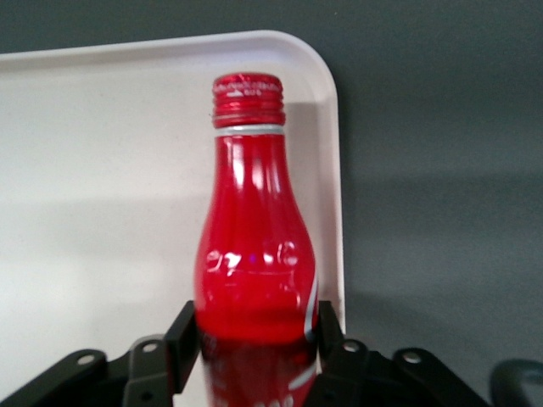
1. Say which is more distant from the camera: the spot at pixel (x=354, y=366) or the spot at pixel (x=72, y=231).
the spot at pixel (x=72, y=231)
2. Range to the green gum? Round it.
no green gum visible
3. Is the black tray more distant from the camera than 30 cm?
not visible
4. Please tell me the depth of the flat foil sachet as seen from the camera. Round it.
no flat foil sachet visible
5. How far into the scene is the spot at pixel (x=2, y=197), counting from the camera? Round it.
18 cm
6. At which pixel can you see the coke bottle, and how far away, in cm?
(x=255, y=254), 11 cm
